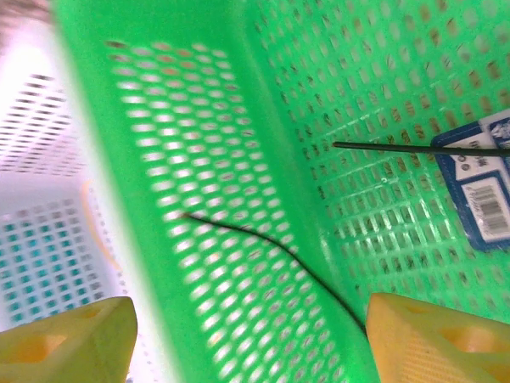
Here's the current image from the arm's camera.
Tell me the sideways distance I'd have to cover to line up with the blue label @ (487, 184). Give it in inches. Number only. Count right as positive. 3.9
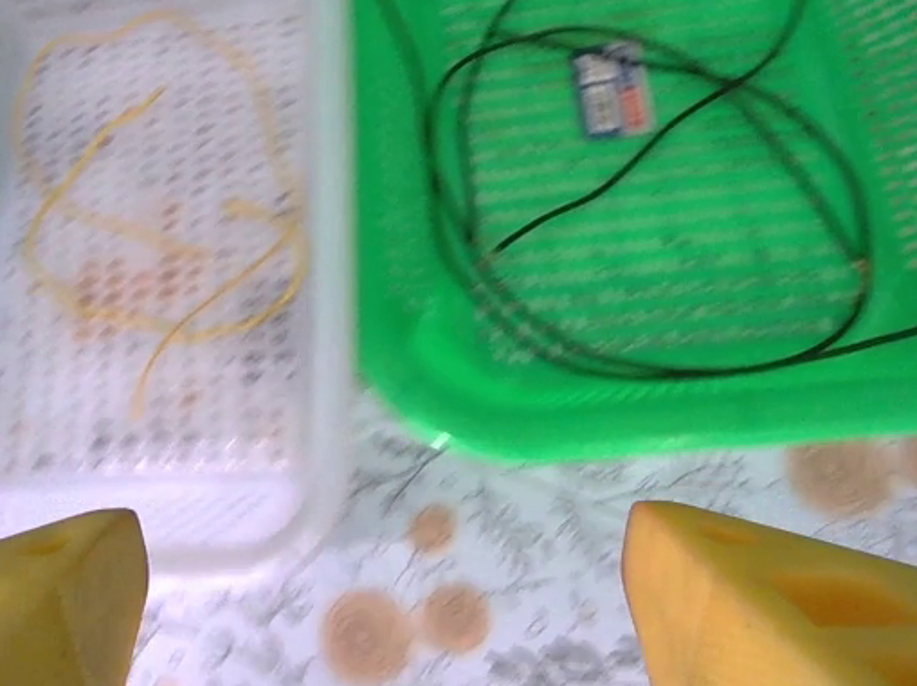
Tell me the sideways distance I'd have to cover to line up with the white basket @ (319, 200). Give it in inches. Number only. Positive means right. -0.8
